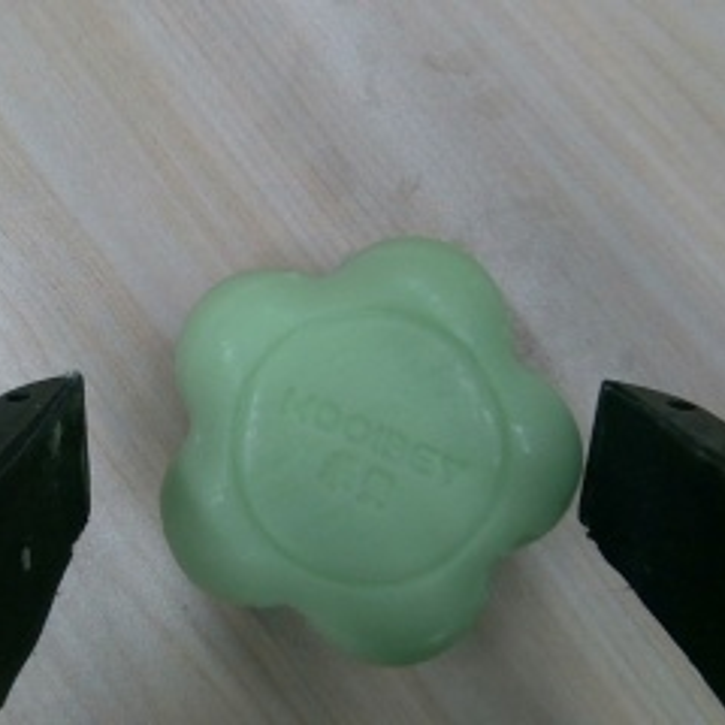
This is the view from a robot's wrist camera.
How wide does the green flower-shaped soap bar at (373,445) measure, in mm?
62
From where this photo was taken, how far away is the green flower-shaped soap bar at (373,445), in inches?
3.7
